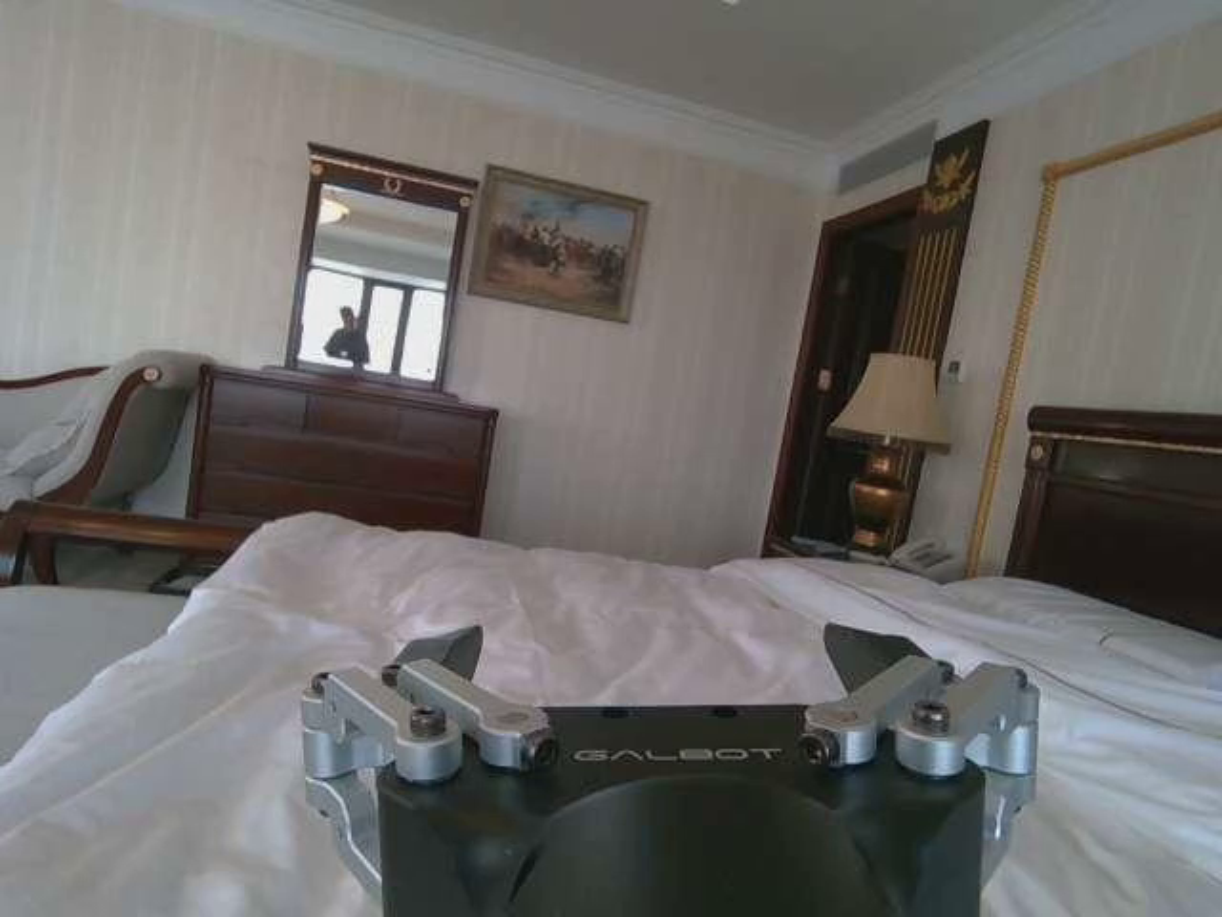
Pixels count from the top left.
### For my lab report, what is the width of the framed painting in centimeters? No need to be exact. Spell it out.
Seventy-nine centimetres.

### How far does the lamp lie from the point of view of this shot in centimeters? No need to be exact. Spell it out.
Two hundred seventy-three centimetres.

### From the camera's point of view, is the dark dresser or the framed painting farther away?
The framed painting.

